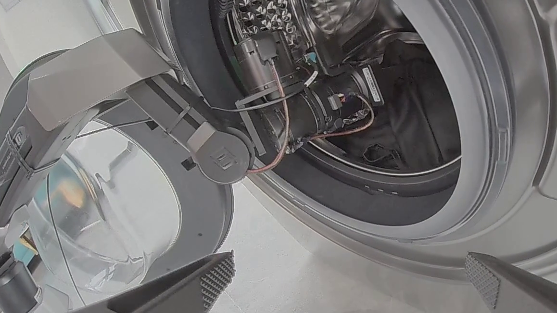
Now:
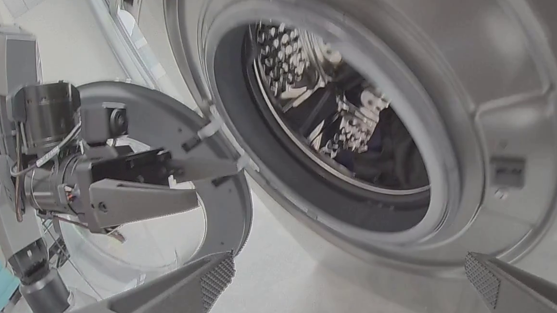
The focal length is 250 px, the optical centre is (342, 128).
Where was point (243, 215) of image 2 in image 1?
[222, 203]
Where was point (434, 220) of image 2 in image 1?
[461, 207]
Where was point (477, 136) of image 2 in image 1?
[550, 63]
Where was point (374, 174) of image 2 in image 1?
[373, 153]
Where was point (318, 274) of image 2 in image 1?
[312, 266]
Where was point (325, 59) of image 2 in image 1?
[317, 28]
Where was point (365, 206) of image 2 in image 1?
[363, 191]
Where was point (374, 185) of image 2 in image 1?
[374, 166]
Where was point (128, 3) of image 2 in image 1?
out of view
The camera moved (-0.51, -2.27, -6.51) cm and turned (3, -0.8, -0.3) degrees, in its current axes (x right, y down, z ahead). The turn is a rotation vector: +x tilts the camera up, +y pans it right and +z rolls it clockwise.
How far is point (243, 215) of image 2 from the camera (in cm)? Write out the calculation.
Match in image 1: (222, 203)
Lens distortion: too large to triangulate
Depth ~ 42.1 cm
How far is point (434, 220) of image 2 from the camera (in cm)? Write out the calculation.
Match in image 1: (461, 207)
Lens distortion: too large to triangulate
Depth ~ 20.5 cm
